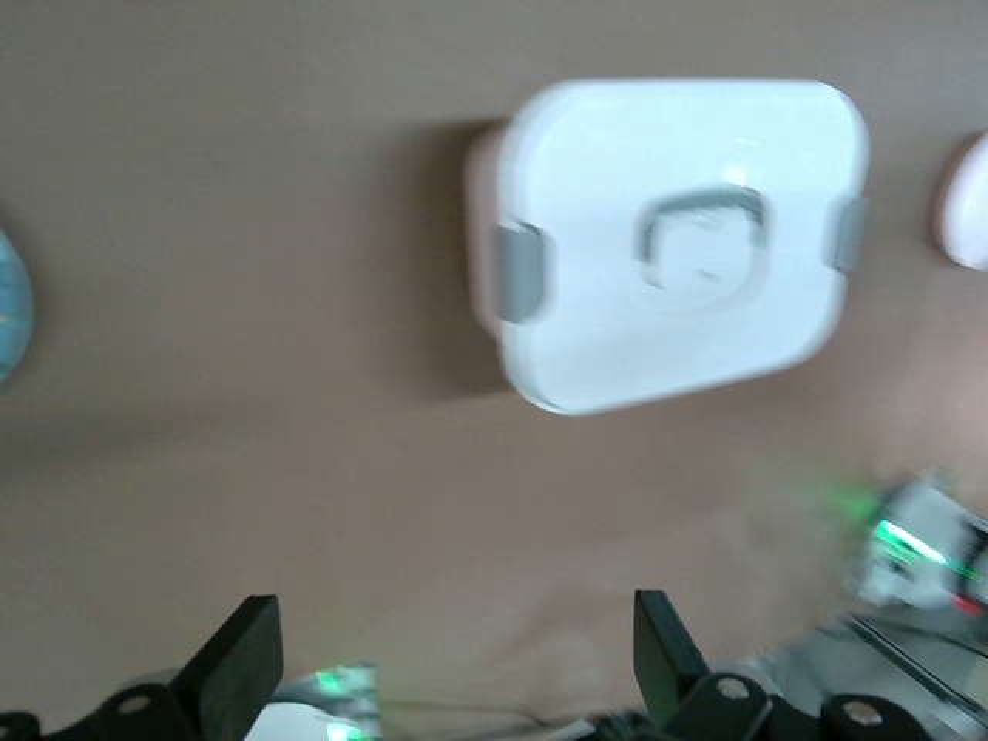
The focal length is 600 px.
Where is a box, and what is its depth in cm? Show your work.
Pixel: (681, 232)
Endpoints: (667, 81), (667, 395)
Size in pixels = 395 - 81 = 314 px
Actual size: about 24.0 cm
Distance = focal length * actual size / size in pixels = 600 * 24.0 / 314 = 45.9 cm
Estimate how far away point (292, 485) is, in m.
0.557
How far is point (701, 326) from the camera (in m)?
0.494
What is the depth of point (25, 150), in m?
0.403
